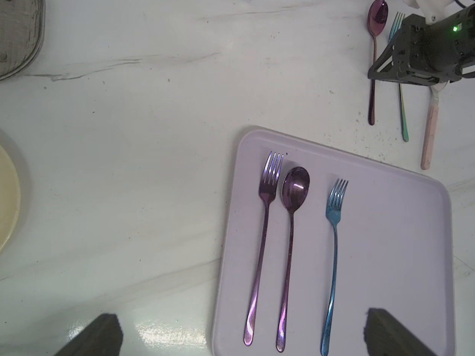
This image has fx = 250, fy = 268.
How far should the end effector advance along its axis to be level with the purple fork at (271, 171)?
Roughly 236 millimetres ahead of the tips.
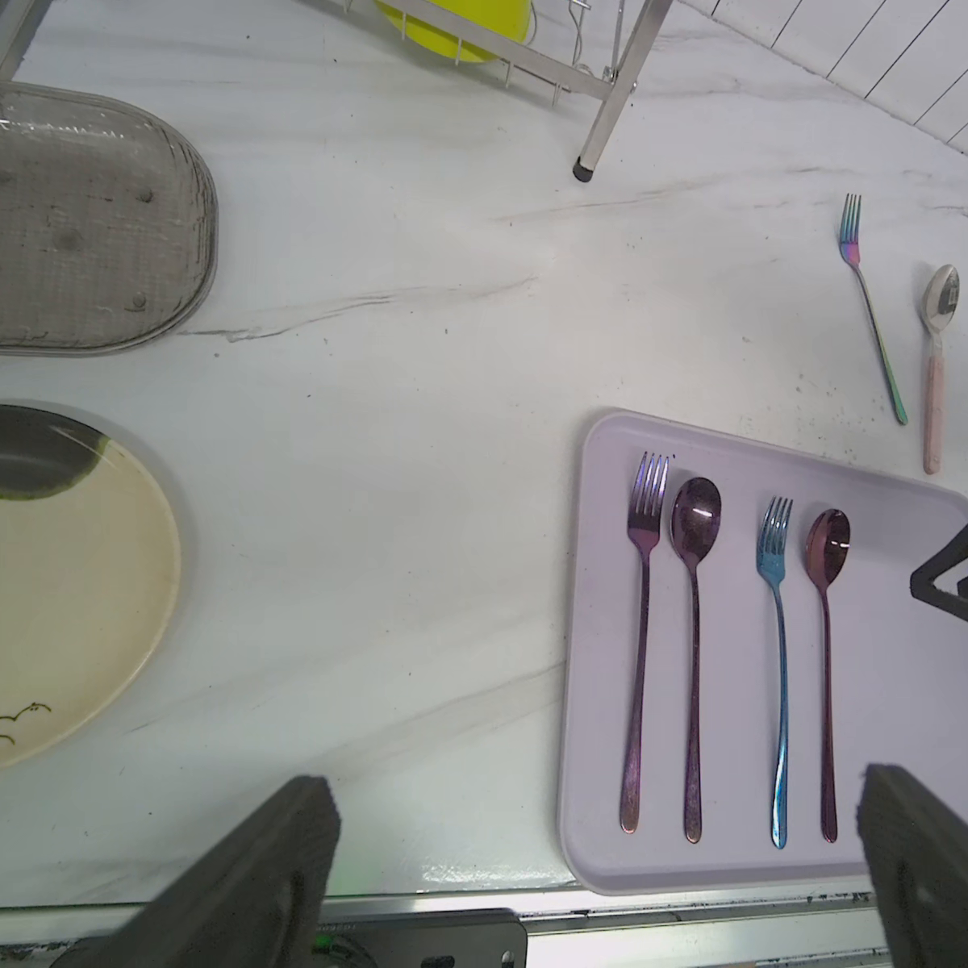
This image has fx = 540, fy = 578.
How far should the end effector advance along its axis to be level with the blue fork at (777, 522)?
Roughly 287 millimetres ahead of the tips.
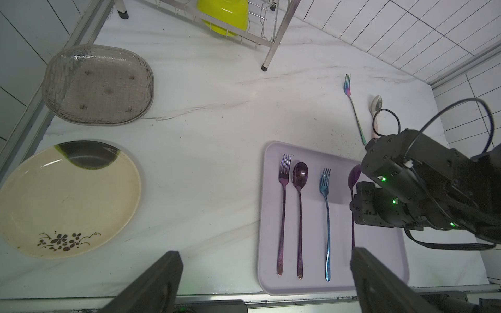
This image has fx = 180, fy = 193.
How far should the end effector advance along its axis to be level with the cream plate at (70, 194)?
Roughly 138 millimetres ahead of the tips.
